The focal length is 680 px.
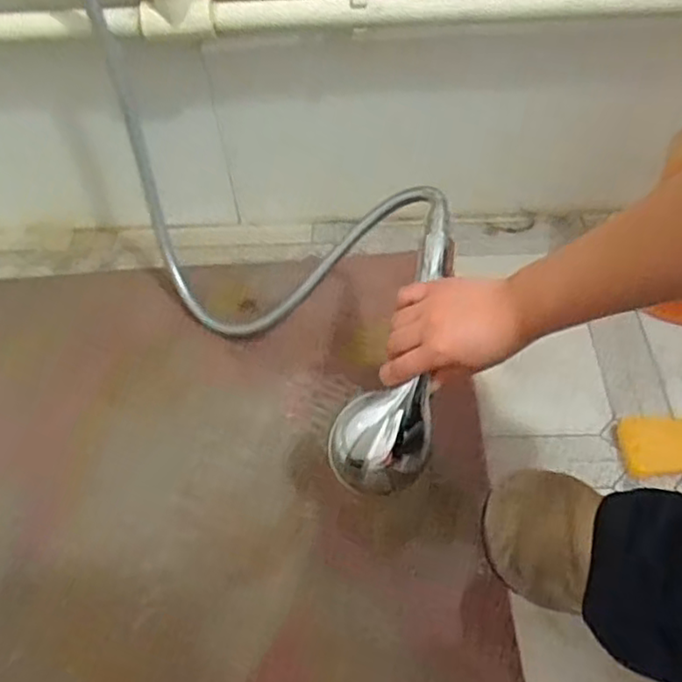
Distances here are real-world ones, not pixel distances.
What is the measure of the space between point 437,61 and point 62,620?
622 millimetres

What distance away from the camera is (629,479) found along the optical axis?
60.3 centimetres

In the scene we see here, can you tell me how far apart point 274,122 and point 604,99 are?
0.362 metres

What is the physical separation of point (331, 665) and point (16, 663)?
0.253m

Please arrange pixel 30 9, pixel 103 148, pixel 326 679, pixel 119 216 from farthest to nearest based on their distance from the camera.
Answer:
pixel 119 216 → pixel 103 148 → pixel 30 9 → pixel 326 679

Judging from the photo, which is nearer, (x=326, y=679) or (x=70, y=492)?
(x=326, y=679)

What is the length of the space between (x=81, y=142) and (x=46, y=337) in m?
0.221

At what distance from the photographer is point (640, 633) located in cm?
43.5

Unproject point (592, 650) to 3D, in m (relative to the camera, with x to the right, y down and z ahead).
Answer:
(0.186, 0.229, 0.498)

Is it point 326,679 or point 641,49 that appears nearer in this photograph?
point 326,679

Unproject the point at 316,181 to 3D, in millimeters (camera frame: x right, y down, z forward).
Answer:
(-30, -199, 846)

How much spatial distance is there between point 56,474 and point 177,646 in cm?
20.5

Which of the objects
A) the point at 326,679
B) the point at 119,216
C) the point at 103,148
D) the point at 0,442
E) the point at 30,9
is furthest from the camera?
the point at 119,216

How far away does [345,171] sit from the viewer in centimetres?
83.7

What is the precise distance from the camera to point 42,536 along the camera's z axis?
0.609 m

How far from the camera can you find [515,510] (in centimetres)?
45.4

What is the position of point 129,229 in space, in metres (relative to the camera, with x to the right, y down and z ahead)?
(-0.269, -0.142, 0.863)

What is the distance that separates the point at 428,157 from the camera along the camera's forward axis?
0.818 m

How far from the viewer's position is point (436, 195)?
599 mm

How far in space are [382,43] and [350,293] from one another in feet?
0.857

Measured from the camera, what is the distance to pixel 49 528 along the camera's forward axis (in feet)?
2.010

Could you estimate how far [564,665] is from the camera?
49.5 cm

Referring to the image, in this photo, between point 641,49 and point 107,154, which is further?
point 107,154
